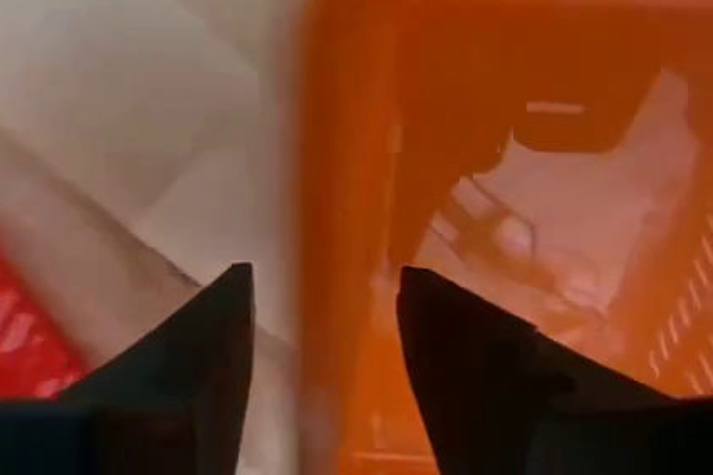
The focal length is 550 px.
What's the left-right and up-down distance between where the gripper is pointing and the orange basket located at (559, 54)?
=> 36 mm right and 45 mm up
The orange basket located at (559, 54) — depth?
=> approx. 89 mm
